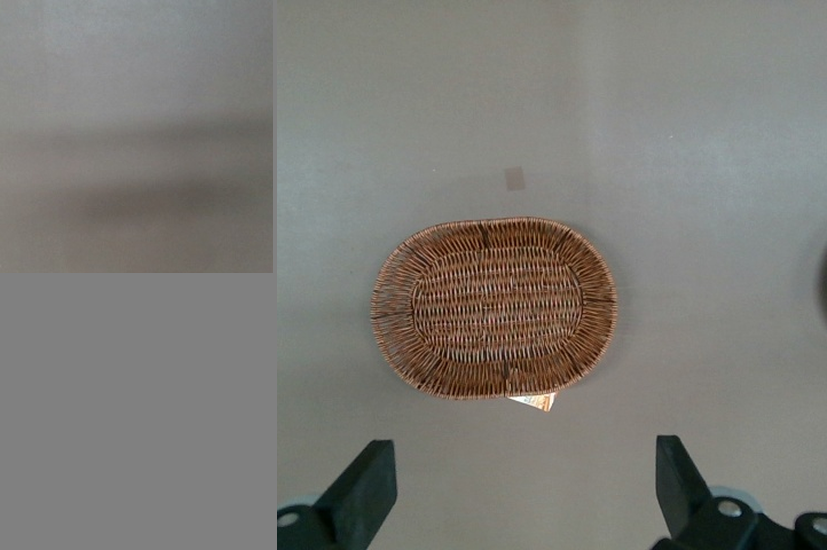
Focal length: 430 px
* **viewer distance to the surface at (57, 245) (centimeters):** 56.4
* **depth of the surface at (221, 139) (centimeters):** 54.2
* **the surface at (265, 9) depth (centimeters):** 51.5
